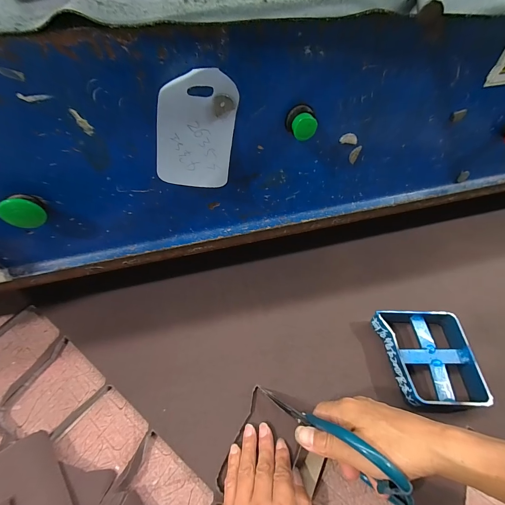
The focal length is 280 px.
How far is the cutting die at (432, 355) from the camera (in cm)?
36.4
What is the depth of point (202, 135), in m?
0.27
